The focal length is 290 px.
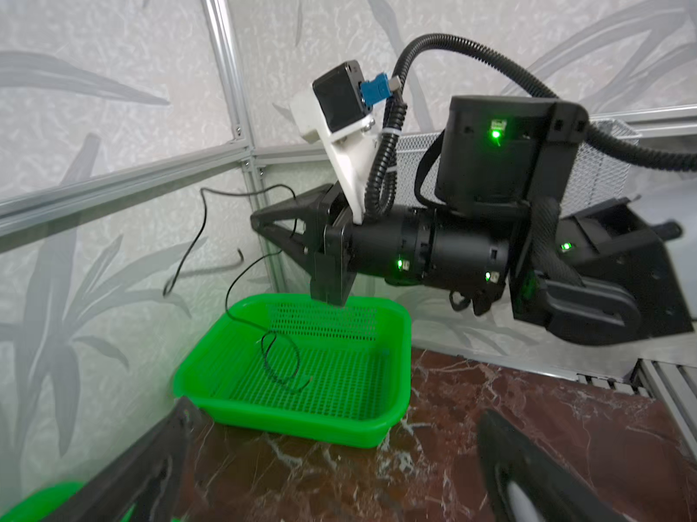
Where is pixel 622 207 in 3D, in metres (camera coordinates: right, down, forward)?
(0.172, -0.032, 0.195)

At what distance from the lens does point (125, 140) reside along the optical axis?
0.416 meters

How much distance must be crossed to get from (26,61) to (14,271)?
0.226 metres

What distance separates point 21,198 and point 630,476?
2.550 feet

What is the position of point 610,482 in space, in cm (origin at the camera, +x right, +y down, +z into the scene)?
(32.3, 25.7, 38.4)

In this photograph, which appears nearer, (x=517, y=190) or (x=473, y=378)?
(x=517, y=190)

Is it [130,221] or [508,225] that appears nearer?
[508,225]

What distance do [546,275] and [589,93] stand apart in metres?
0.372

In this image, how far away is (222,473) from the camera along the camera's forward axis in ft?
1.391

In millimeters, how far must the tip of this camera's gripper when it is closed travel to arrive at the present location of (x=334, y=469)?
396

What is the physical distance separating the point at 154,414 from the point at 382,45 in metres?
0.689

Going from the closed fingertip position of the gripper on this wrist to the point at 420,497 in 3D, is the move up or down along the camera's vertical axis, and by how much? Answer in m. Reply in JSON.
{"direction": "down", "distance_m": 0.233}

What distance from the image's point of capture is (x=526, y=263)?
0.629 feet

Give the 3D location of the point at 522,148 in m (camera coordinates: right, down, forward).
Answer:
(0.096, -0.058, 0.168)

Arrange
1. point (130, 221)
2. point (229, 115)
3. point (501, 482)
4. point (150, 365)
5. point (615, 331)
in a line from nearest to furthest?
point (501, 482)
point (615, 331)
point (130, 221)
point (150, 365)
point (229, 115)

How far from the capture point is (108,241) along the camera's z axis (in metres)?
0.407

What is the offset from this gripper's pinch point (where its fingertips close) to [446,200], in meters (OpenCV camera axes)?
(0.069, -0.088, 0.101)

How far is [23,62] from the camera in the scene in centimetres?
31.1

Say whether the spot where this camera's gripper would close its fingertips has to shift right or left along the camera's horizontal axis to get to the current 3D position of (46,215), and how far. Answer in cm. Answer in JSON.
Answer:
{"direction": "left", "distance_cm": 33.6}

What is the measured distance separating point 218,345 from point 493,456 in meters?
0.553

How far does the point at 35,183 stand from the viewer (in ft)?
1.083

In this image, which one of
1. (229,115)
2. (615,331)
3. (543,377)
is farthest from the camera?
(229,115)

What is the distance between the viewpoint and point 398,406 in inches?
15.13

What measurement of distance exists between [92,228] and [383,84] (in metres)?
0.434

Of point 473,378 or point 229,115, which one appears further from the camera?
point 229,115

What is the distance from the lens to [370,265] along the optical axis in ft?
0.726

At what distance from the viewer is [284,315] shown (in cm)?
63.6
